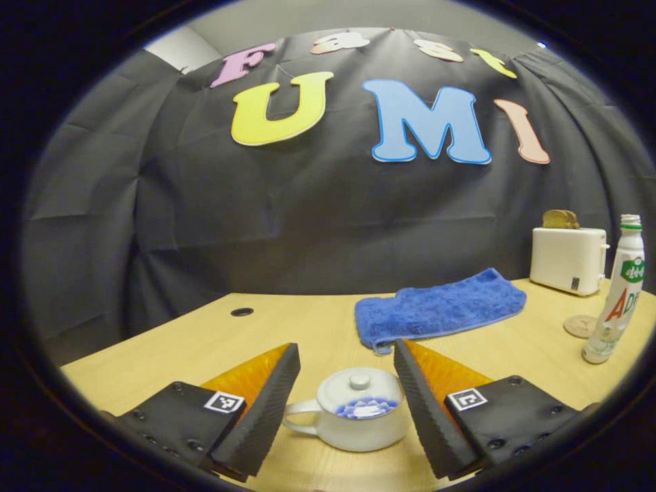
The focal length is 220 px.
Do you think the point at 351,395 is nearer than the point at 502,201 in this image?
Yes

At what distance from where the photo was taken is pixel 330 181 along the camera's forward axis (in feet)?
1.79

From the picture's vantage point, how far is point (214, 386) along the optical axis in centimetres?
7.6

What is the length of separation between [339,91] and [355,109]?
102 millimetres

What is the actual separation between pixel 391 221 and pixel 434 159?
22.6 cm

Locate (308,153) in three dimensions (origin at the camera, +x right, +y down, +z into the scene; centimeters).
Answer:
(-5.7, -28.1, 54.4)

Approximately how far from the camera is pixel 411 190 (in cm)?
51.0

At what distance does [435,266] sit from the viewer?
0.52 meters

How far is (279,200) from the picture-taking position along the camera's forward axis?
57.8 centimetres

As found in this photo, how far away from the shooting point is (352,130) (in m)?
0.51

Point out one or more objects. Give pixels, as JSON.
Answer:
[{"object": "teapot", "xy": [352, 417]}]

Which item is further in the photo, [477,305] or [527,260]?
[527,260]

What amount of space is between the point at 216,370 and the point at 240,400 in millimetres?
256

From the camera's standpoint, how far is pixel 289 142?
547mm

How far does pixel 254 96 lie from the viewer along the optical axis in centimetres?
54.5

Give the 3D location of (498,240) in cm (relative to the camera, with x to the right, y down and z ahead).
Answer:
(46.6, -2.0, 47.3)

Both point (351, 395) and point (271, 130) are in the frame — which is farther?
point (271, 130)

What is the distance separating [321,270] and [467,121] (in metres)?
0.66
